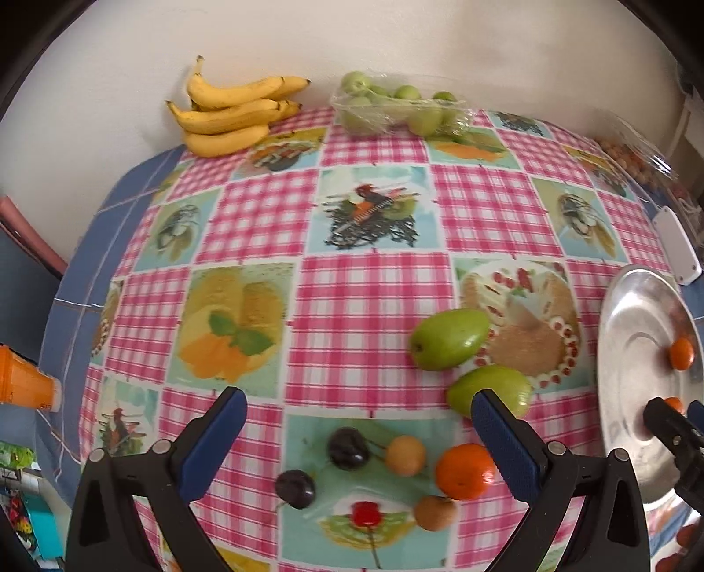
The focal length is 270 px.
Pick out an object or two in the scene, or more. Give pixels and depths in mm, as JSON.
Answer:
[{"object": "tablecloth", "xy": [480, 524], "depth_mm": 125}]

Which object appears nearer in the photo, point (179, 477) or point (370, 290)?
point (179, 477)

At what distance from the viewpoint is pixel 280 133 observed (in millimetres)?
339

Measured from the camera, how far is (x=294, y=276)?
22.2cm

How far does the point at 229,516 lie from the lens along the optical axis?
0.142 m

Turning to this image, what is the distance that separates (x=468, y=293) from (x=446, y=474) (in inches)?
5.21

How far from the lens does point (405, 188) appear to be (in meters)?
0.251

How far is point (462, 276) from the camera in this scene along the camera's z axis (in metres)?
0.204

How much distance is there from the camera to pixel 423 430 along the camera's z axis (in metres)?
0.162

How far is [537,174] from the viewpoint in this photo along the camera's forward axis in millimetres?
247

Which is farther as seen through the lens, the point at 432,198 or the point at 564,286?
the point at 432,198

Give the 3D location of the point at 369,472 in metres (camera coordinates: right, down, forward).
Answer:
(0.009, 0.106, 0.154)

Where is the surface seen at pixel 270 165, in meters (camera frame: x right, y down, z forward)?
(-0.109, -0.183, 0.295)

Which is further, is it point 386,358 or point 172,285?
point 172,285

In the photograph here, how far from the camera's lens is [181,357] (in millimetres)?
202

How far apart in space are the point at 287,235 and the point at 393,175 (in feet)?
0.421

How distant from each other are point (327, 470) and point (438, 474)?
7.3 cm

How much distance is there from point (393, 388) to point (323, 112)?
42.2cm
